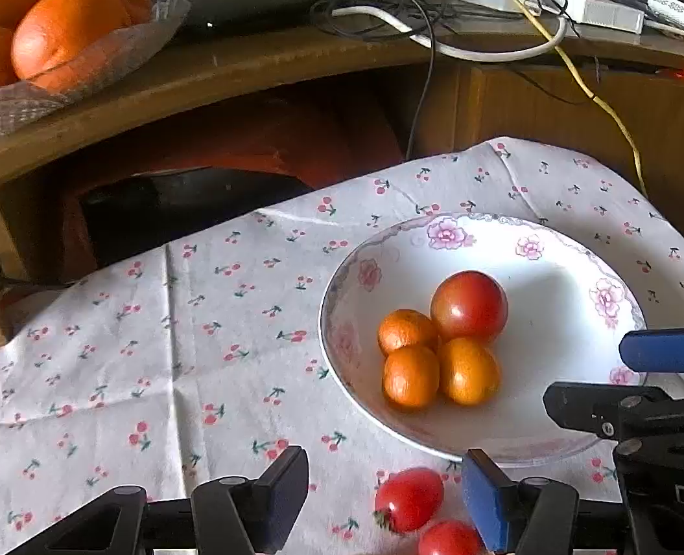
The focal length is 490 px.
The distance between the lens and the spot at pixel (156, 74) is 29.7 cm.
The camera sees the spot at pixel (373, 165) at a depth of 47.7 cm.
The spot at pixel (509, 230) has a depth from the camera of 29.9 cm.
